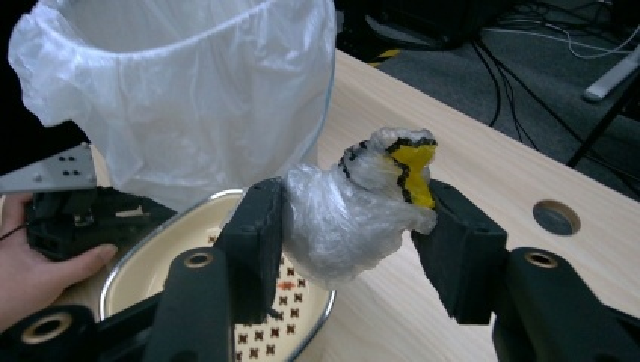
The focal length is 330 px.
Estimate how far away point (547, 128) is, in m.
1.307
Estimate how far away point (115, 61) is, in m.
0.203
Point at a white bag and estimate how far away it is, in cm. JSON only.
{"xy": [189, 80], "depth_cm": 21.7}
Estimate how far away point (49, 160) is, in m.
0.281
